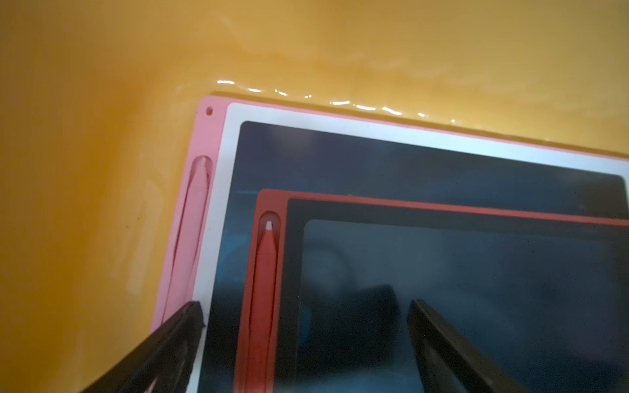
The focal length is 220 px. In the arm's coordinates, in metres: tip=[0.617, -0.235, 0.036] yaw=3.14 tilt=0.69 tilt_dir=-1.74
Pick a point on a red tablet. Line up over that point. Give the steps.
Red tablet: at (442, 289)
Spot straight below the gripper: (305, 308)
Gap right in the picture ≈ 0.072 m
Gap up in the picture ≈ 0.005 m
Picture right, in the arm's axes = (cos(yaw), sin(yaw)) = (cos(3.14), sin(3.14)) = (-1.000, 0.002)
Picture up, in the arm's axes = (-sin(yaw), cos(yaw)) = (-0.002, -1.000)
Move = gap right · picture right + gap up · picture up = 0.072 · (-1.000, 0.002) + 0.005 · (-0.002, -1.000) = (-0.072, -0.005) m
Goal = tip + move = (0.617, -0.235) + (-0.072, -0.005) = (0.545, -0.240) m
Distance to move = √((-0.072)² + (-0.005)²) = 0.072 m
Lined up before moving (within 0.02 m)? 0.072 ≥ 0.02, so no
